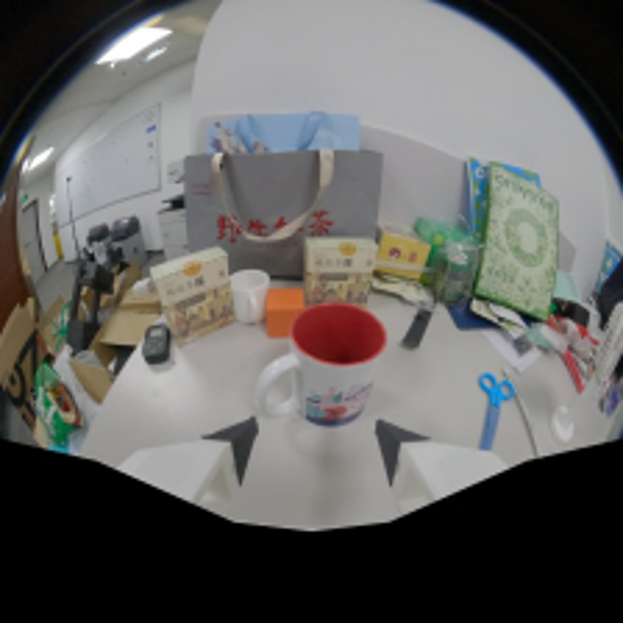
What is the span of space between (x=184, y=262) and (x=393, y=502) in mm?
334

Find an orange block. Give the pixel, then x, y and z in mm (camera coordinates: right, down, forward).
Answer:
[285,310], at (-33, -4, 305)

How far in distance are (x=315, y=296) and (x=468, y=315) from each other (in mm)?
281

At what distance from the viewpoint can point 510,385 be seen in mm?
238

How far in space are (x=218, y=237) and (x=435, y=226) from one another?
1.296 ft

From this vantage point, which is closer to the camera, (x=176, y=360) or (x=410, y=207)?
(x=176, y=360)

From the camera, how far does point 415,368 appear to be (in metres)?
0.284

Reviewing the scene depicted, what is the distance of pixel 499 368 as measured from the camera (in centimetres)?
27.4

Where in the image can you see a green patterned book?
(518,240)

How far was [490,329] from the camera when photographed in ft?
1.140

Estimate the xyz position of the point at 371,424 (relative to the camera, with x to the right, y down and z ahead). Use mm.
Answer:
(60, 112, 223)

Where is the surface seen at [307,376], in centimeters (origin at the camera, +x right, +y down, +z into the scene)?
(-0.3, 5.0, 18.5)

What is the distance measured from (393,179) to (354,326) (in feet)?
1.127

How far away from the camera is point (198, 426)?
0.686ft

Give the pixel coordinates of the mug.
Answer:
(332,365)

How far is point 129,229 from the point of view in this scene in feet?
6.955

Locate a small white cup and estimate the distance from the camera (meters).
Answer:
[251, 293], 0.312 meters

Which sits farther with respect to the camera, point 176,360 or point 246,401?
point 176,360

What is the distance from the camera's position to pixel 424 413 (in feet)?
0.754

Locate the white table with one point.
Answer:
(182, 396)

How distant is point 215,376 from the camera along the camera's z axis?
26.6 centimetres

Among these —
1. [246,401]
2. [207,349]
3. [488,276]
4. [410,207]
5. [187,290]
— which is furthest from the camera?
[410,207]
